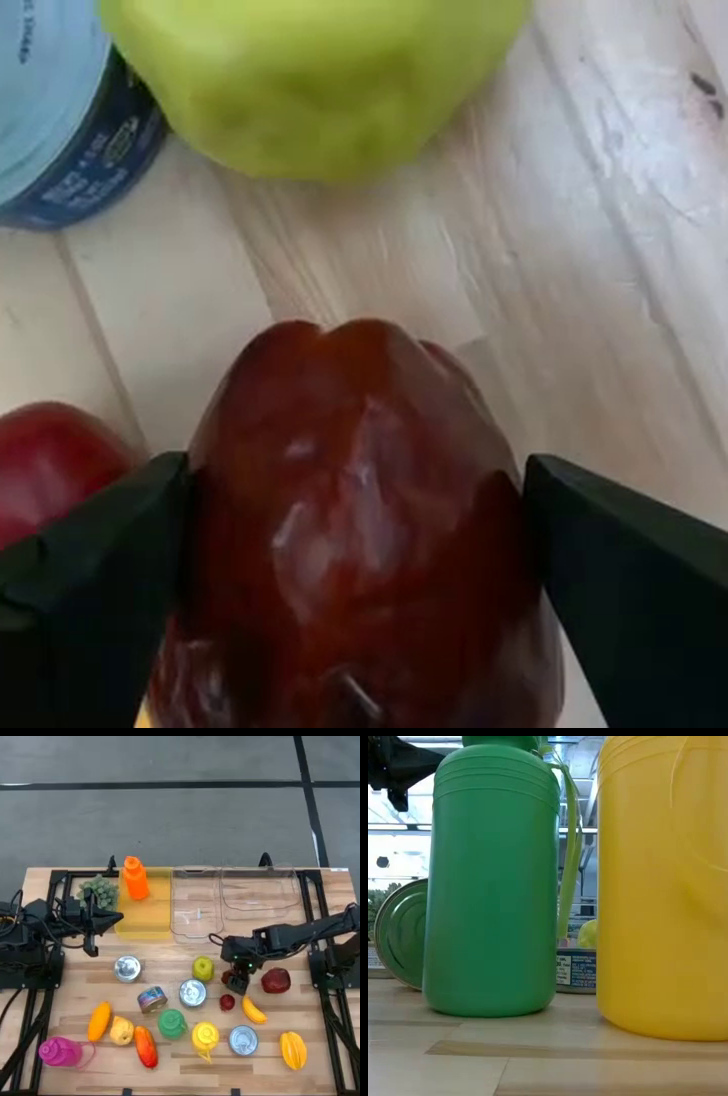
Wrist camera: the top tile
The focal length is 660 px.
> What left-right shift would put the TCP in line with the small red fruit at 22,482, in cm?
left 6.7
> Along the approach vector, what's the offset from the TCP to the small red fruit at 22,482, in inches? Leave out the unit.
0.9
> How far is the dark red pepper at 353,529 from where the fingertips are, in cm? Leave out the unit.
2.3
